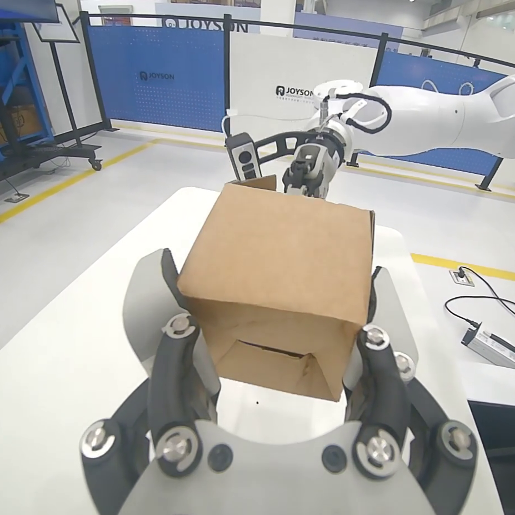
Does the carton surpass 0.095m in width?
no
